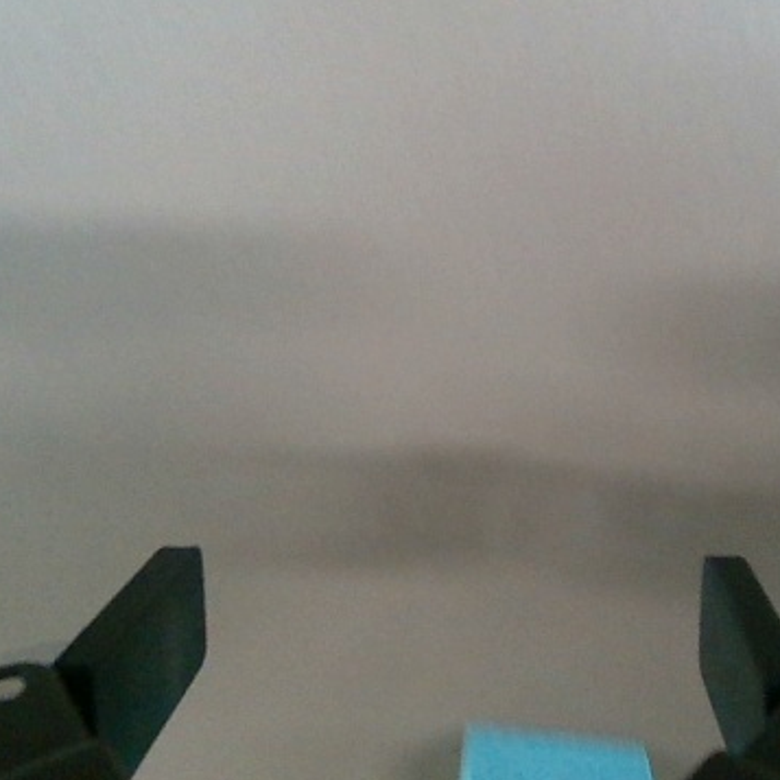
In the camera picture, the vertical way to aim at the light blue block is down.
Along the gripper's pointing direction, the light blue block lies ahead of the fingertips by 95 millimetres.
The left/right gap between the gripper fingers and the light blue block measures 9 millimetres to the right.
